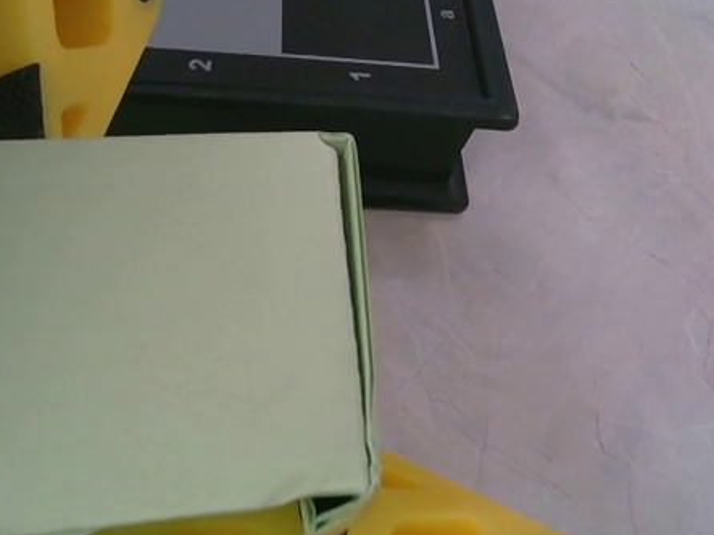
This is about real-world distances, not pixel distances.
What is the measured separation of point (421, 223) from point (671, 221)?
0.083m

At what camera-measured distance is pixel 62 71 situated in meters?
0.075

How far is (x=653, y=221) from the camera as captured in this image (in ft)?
0.678

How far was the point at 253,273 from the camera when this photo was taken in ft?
0.204

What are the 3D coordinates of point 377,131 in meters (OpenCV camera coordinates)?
(0.005, -0.035, 0.161)

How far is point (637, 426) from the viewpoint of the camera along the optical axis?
17.3 centimetres

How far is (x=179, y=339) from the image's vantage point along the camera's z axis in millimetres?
59

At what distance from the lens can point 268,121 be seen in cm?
15.5

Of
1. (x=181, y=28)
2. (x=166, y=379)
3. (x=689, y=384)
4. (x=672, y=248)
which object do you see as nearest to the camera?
(x=166, y=379)

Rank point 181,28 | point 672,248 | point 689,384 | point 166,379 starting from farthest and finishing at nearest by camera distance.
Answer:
point 672,248 → point 689,384 → point 181,28 → point 166,379

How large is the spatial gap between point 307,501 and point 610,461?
0.125m

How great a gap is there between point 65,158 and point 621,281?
0.171 meters

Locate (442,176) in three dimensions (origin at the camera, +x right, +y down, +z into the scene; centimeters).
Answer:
(2.5, -2.7, 18.8)

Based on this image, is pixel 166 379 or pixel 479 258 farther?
pixel 479 258

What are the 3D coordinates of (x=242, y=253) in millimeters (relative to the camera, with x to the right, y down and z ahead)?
(-11, -1, 62)

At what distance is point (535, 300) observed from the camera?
18.5cm

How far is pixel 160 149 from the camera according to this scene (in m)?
0.063

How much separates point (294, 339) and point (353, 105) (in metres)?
0.102

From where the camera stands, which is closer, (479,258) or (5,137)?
(5,137)

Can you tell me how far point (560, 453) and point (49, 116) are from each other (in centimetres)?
14.3

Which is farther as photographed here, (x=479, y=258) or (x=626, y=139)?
(x=626, y=139)

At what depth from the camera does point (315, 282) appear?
0.207 feet

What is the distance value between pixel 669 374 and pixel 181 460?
0.534 feet
